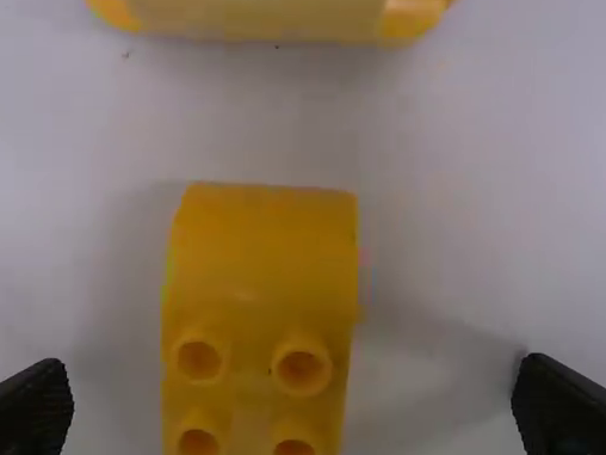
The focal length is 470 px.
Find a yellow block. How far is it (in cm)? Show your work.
Location: (261, 299)
Endpoints: (162, 327), (349, 345)
Size in the image = sqrt((349 - 162)**2 + (345 - 327)**2) = 188 px
True size ~ 2.9 cm
Depth = focal length * true size / size in the image = 470 * 2.9 / 188 = 7.2 cm
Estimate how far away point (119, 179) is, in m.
0.090
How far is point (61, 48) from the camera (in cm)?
8.5
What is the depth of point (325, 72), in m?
0.084
